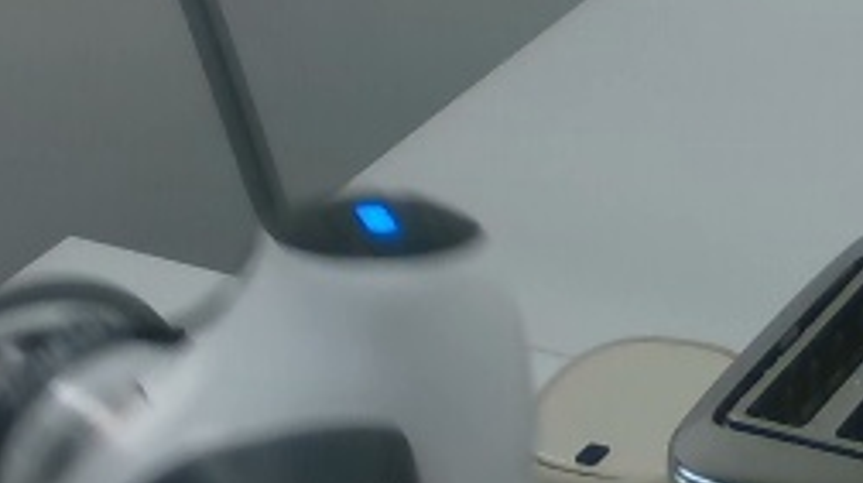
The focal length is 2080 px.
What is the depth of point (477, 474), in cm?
67.7
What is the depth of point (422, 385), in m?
0.652
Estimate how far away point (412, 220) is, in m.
0.656
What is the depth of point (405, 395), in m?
0.651
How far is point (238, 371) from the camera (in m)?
0.629
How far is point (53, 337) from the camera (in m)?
0.674
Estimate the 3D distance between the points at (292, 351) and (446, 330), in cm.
5.0
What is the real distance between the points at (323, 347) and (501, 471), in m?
0.083
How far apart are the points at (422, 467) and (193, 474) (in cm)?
8.2
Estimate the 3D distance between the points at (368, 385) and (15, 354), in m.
0.121
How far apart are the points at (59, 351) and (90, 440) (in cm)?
5.2
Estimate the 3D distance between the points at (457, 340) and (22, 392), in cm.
13.8
